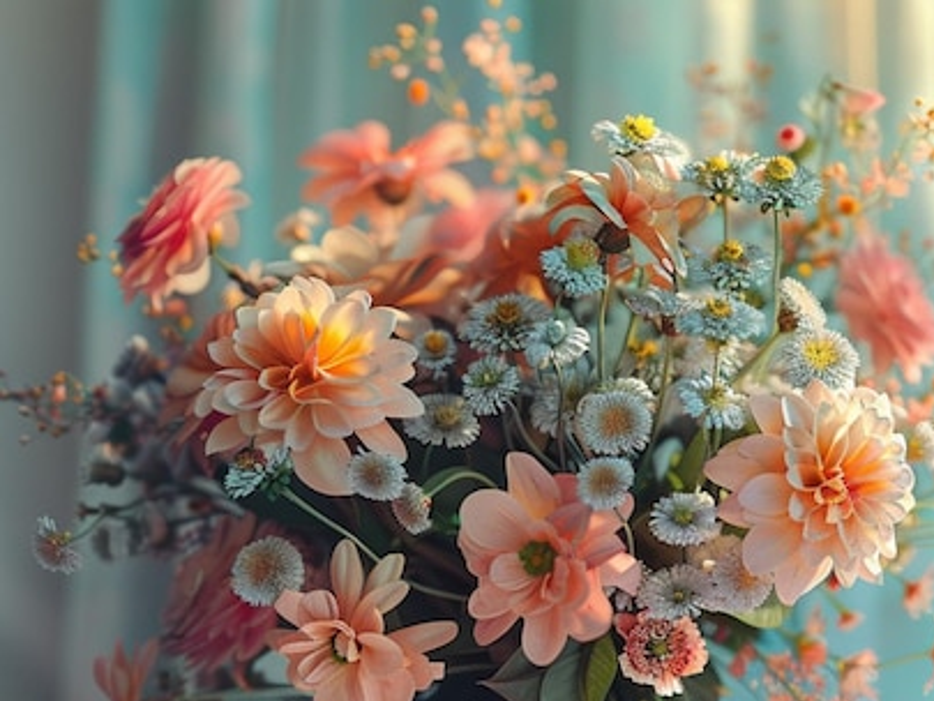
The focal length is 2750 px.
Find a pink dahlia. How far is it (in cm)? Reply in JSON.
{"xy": [310, 381], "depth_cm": 126.2}
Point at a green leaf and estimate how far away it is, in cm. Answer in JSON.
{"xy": [566, 699], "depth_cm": 129.0}
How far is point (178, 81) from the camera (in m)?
1.735
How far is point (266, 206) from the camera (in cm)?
171.8
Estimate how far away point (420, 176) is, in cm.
149.6
